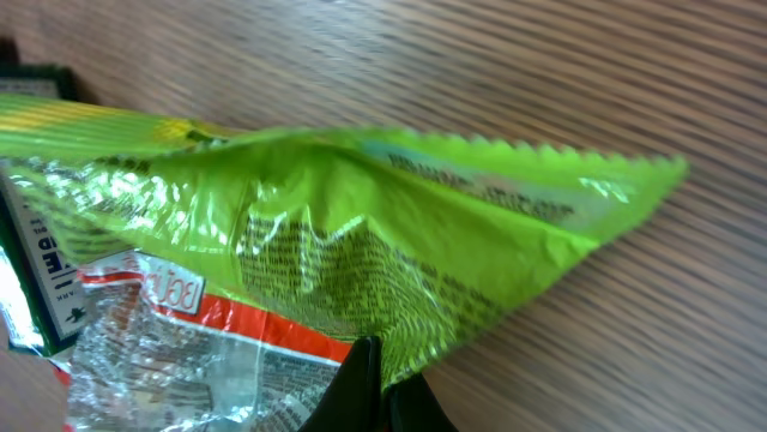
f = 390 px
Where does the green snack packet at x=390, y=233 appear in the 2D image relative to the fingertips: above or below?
above

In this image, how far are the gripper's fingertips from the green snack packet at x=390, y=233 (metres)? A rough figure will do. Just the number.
0.03

